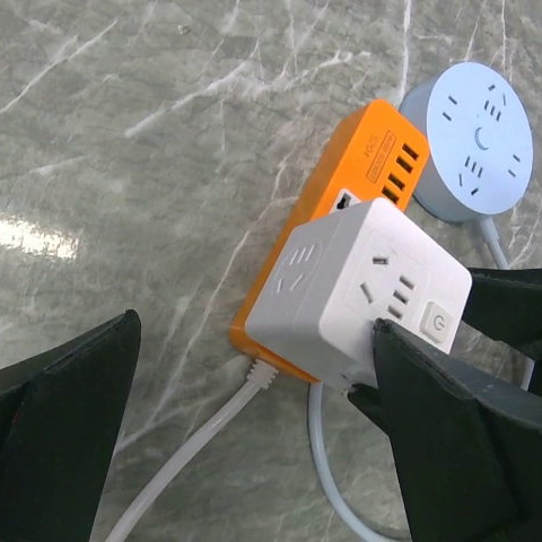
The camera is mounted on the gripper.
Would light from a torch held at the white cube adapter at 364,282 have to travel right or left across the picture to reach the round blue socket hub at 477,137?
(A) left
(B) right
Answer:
(B)
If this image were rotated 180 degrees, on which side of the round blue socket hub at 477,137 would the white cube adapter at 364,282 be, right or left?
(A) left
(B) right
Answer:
(B)
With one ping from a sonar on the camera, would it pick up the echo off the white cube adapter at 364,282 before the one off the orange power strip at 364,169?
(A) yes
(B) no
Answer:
(A)
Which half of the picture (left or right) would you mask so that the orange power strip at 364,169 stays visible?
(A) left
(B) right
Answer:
(A)
